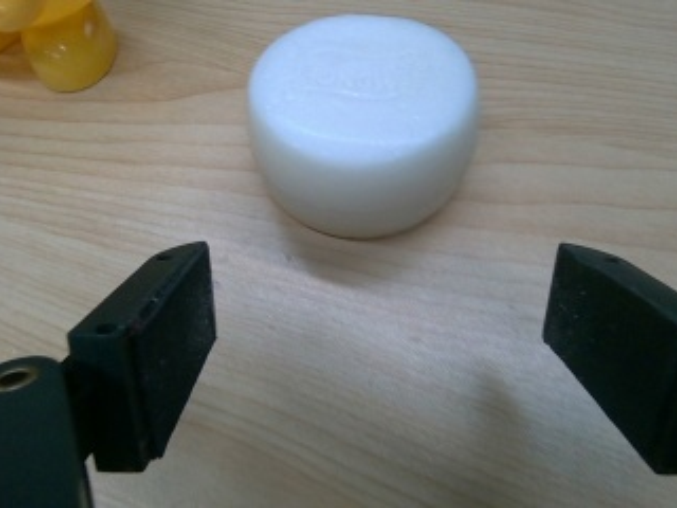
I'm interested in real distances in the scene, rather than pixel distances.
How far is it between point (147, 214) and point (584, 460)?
14.0 centimetres

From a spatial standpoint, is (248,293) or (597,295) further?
(248,293)

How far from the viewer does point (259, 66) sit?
128 mm

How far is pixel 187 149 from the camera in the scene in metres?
0.162

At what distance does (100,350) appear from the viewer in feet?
0.200

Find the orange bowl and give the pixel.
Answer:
(1, 37)

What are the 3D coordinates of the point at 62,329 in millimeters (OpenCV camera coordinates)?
(-78, 21, 129)

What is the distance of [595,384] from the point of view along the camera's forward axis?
0.080 meters

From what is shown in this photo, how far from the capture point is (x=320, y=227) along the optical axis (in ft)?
0.438

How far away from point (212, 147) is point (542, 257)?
0.114 meters

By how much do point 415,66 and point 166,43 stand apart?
12.3 cm

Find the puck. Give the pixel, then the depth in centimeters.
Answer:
(364, 115), 11.5 centimeters

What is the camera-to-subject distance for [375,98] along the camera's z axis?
11.8 centimetres

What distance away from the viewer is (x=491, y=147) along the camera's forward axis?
0.156 m

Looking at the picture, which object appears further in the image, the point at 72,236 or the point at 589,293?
the point at 72,236

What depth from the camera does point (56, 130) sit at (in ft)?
0.558

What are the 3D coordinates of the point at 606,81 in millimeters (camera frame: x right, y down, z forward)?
(100, -64, 170)

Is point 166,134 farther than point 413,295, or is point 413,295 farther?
point 166,134

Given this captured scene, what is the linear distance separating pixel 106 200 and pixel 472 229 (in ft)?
0.388
